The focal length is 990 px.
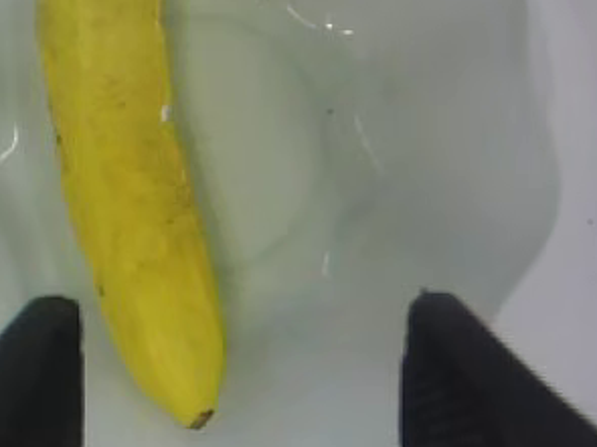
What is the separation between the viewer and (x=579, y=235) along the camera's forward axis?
0.358m

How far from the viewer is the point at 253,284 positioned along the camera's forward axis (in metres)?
0.343

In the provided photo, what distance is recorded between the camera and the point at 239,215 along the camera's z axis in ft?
1.122

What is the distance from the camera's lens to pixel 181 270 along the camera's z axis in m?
0.310

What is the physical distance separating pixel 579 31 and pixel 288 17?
0.103 meters

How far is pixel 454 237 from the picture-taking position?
350mm

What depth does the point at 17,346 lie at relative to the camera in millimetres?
103

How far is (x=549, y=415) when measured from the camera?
3.69 inches

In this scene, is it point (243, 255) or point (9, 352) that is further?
point (243, 255)

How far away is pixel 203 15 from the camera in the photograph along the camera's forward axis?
33.8 cm

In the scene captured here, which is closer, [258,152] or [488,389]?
[488,389]

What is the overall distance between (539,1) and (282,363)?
15.5cm

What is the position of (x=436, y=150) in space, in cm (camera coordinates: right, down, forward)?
(4.7, -2.5, 34.4)

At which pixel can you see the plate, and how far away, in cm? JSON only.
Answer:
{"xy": [428, 158], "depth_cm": 34.5}

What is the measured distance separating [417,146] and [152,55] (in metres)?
0.097

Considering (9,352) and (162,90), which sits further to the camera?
(162,90)

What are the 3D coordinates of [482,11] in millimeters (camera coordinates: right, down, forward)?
(59, -68, 318)

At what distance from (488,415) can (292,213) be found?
25.3cm
